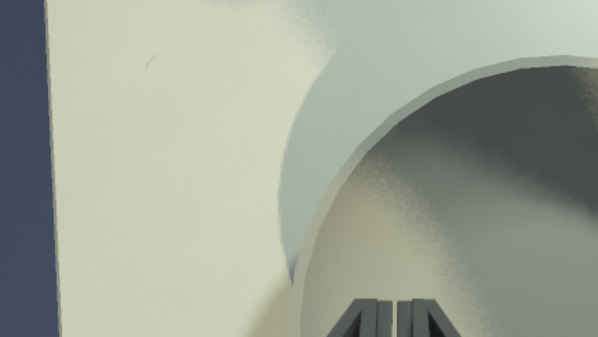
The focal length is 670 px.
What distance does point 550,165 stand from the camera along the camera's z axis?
0.656 feet

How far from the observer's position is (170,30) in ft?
0.777

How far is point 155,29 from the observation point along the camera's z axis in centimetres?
23.8

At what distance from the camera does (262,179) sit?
22.2 centimetres

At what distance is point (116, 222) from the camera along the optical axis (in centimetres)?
22.6

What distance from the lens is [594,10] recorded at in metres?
0.217

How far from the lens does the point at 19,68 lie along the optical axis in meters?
1.194
